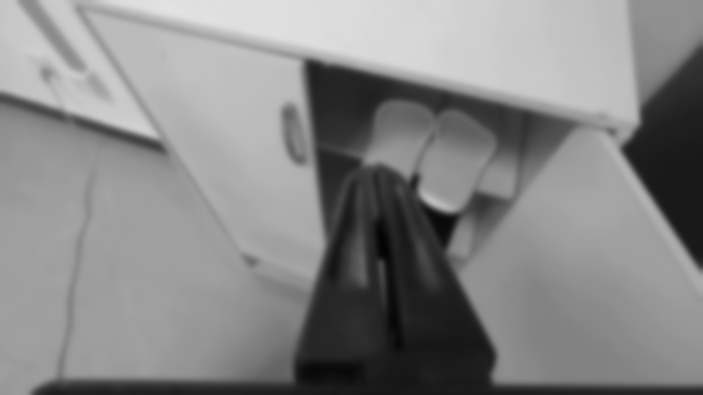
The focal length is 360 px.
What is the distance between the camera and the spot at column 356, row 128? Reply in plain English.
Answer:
From where the picture was taken, the spot at column 356, row 128 is about 0.572 m away.
